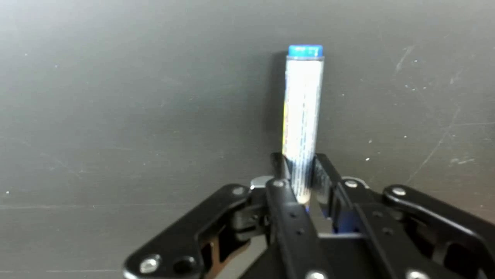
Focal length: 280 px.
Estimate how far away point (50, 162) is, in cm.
17.7
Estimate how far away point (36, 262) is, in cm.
20.7
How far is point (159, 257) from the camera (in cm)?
8.4
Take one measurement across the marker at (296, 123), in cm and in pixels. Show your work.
Real size ~ 1.9 cm
Endpoints: (283, 122), (317, 125)
Apparent size = sqrt((317 - 283)**2 + (125 - 122)**2) = 34 px
